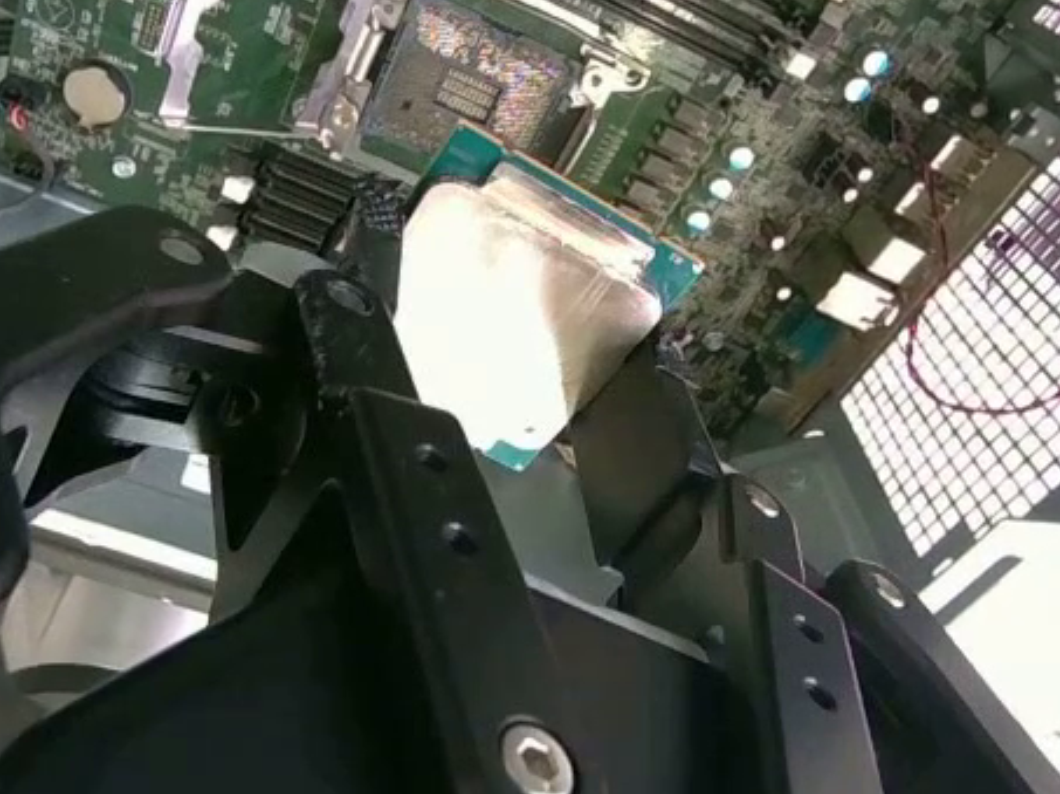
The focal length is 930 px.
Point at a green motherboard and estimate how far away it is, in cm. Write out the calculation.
Location: (721, 10)
Opposite edges: (19, 119), (993, 119)
Size in pixels = 993 - 19 = 974 px
Real size ~ 32.7 cm
Depth = focal length * real size / size in pixels = 930 * 32.7 / 974 = 31.2 cm
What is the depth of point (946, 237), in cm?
30.6
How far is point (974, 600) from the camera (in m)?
0.249
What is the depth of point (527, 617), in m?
0.073
